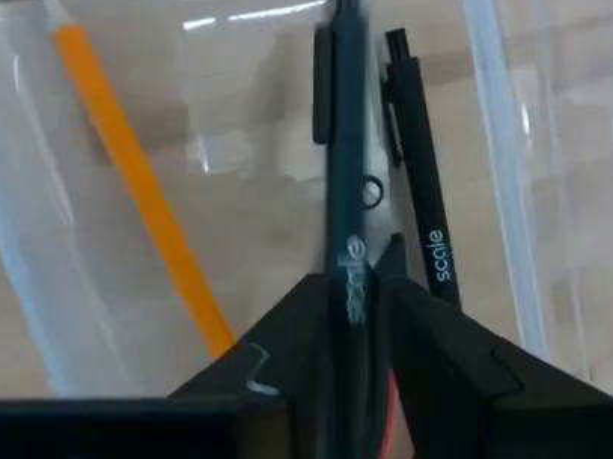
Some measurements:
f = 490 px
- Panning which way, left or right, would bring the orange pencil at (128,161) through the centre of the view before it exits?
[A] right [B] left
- B
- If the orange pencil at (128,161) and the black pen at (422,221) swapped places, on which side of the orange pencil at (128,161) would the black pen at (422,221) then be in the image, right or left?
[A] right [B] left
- B
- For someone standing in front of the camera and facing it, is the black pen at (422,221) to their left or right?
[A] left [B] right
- A
